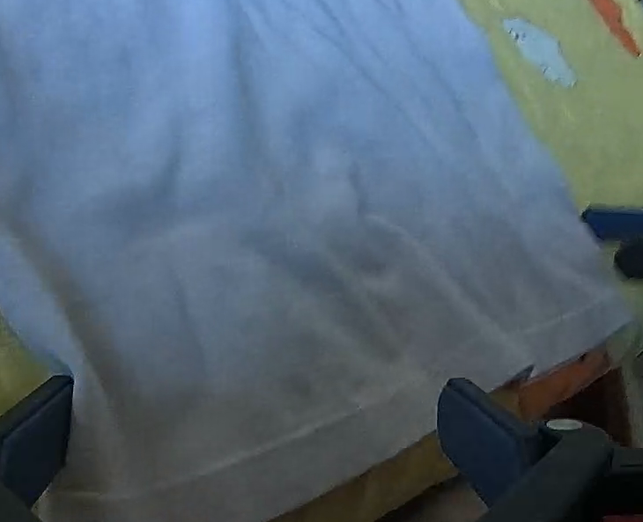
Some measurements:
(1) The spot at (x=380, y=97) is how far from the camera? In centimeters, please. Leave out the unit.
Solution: 28
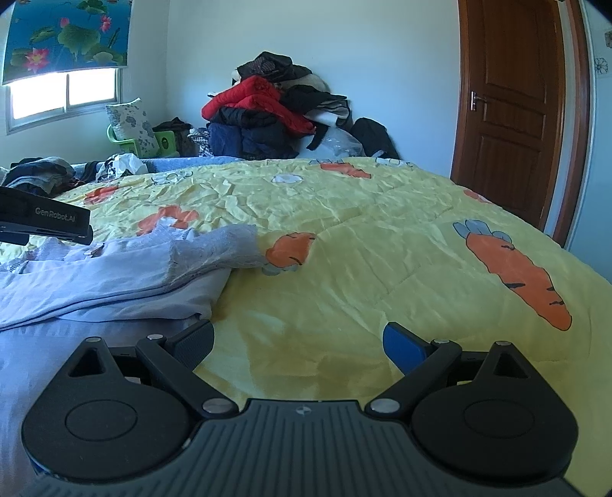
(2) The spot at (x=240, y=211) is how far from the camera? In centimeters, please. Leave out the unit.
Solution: 41
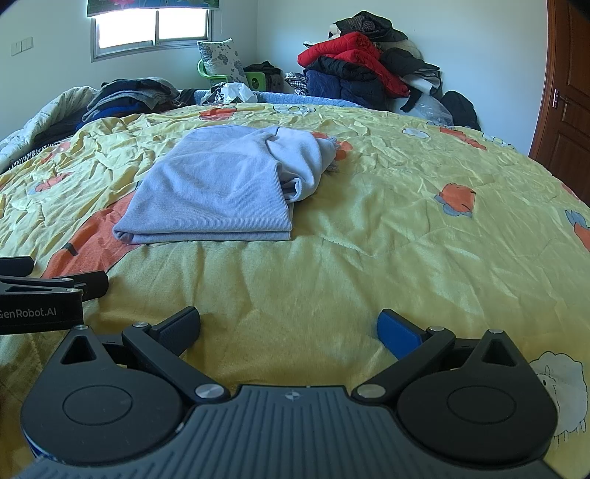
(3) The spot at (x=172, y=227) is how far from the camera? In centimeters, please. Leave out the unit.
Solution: 19
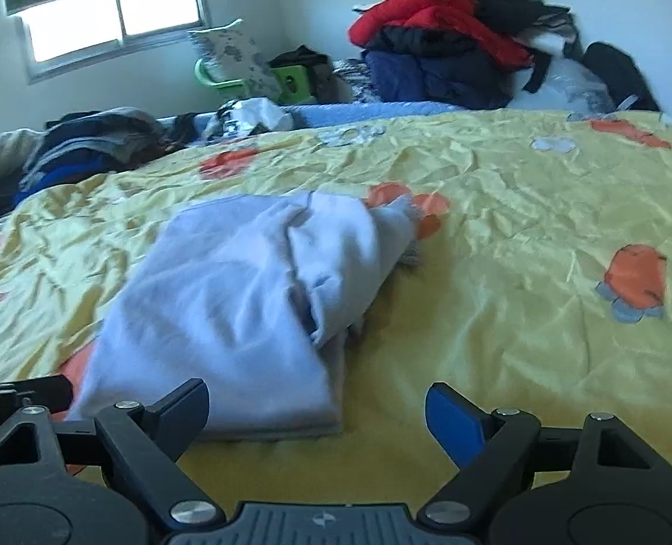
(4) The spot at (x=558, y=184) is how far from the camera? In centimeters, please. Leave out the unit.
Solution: 37
